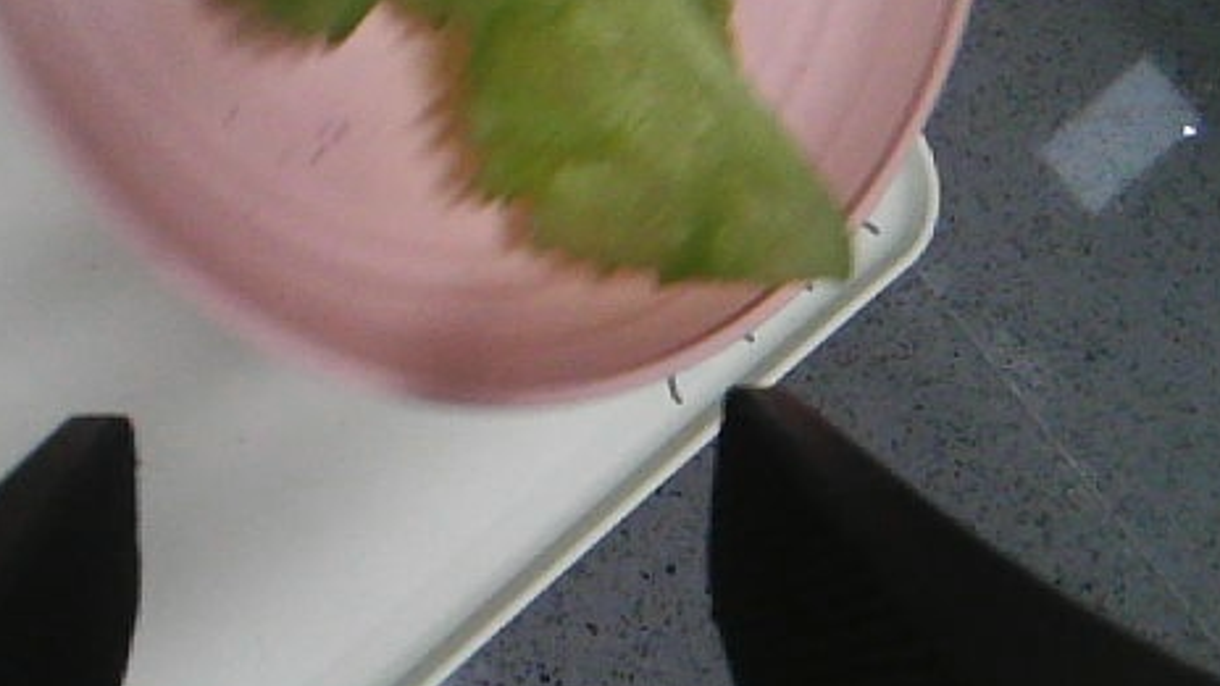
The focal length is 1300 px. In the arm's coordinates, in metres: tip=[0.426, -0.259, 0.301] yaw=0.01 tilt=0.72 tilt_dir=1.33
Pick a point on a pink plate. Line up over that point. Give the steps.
Pink plate: at (272, 169)
Where the gripper would land: (208, 552)
Offset right in the picture ≈ -0.009 m, after correcting for the viewing angle (in raw pixels, the point is right of the landing spot)
Offset up in the picture ≈ 0.048 m
Picture right, in the arm's axes = (cos(yaw), sin(yaw)) = (cos(0.01), sin(0.01)) = (1.000, 0.010)
Picture up, in the arm's axes = (-sin(yaw), cos(yaw)) = (-0.010, 1.000)
Move = offset right × picture right + offset up × picture up = -0.009 × (1.000, 0.010) + 0.048 × (-0.010, 1.000) = (-0.009, 0.048) m
New position = tip + move = (0.426, -0.259) + (-0.009, 0.048) = (0.417, -0.211) m
Length of the move = √((-0.009)² + 0.048²) = 0.049 m
Lined up before moving (within 0.02 m)? 0.049 ≥ 0.02, so no
